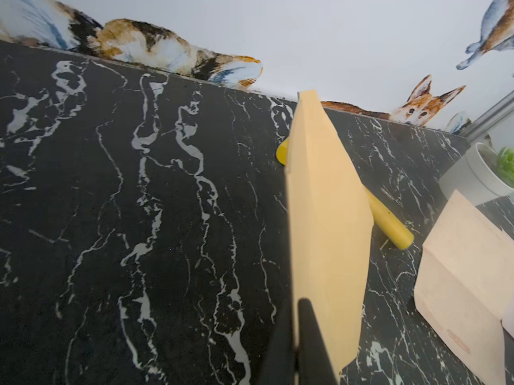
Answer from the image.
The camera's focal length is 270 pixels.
Checking alignment with the brown envelope at pixel (483, 286): does the arm go left or right? Tell me briefly.
Going by the photo, right.

If the end effector travels 35 centimeters straight along where it's pointed, does it stop short of the brown envelope at pixel (483, 286)? True or false?
False

